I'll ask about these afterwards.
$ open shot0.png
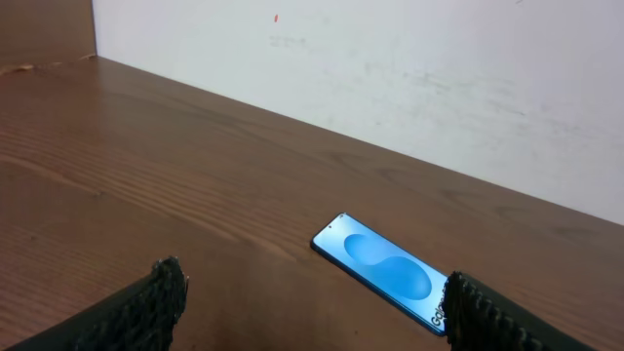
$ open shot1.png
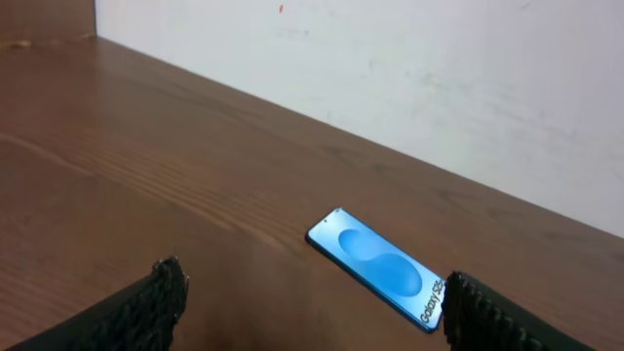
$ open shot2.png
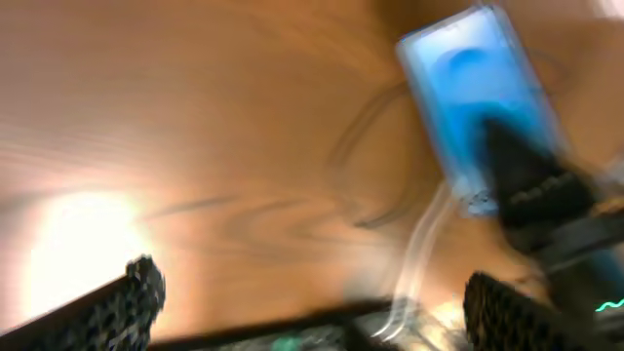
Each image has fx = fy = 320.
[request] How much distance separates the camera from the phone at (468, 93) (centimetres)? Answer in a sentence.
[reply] Seen from the camera, the phone at (468, 93) lies at a depth of 24.9 centimetres.
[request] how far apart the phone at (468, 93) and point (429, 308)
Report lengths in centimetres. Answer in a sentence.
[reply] The distance of the phone at (468, 93) from point (429, 308) is about 62.6 centimetres.
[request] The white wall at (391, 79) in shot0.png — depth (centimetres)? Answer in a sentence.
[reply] From the lens, the white wall at (391, 79) in shot0.png is about 55.5 centimetres away.
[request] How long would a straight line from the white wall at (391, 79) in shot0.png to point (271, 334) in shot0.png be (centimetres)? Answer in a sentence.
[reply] Between the white wall at (391, 79) in shot0.png and point (271, 334) in shot0.png, the distance is 45.7 centimetres.
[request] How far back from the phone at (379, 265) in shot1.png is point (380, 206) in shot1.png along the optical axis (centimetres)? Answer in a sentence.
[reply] The offset in depth of point (380, 206) in shot1.png relative to the phone at (379, 265) in shot1.png is 10.8 centimetres.
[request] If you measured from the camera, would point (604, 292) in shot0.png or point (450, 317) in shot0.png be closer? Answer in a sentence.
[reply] Of point (604, 292) in shot0.png and point (450, 317) in shot0.png, the camera is closer to point (450, 317) in shot0.png.
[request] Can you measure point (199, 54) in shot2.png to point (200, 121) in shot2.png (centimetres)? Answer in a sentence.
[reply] The Euclidean distance from point (199, 54) in shot2.png to point (200, 121) in shot2.png measures 6.4 centimetres.
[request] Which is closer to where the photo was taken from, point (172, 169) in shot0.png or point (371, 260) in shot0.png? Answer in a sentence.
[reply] Between point (172, 169) in shot0.png and point (371, 260) in shot0.png, the one closer to the camera is point (371, 260) in shot0.png.
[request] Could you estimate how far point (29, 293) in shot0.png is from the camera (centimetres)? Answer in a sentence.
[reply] The z-distance from the camera to point (29, 293) in shot0.png is 23.0 centimetres.
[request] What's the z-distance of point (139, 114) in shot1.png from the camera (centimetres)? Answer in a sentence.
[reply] The image puts point (139, 114) in shot1.png at a depth of 44.5 centimetres.
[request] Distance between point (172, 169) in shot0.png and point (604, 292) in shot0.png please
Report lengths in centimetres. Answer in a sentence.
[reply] The Euclidean distance from point (172, 169) in shot0.png to point (604, 292) in shot0.png measures 57.8 centimetres.
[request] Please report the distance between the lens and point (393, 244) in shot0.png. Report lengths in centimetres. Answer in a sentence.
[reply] Point (393, 244) in shot0.png lies at roughly 36.9 centimetres from the camera.
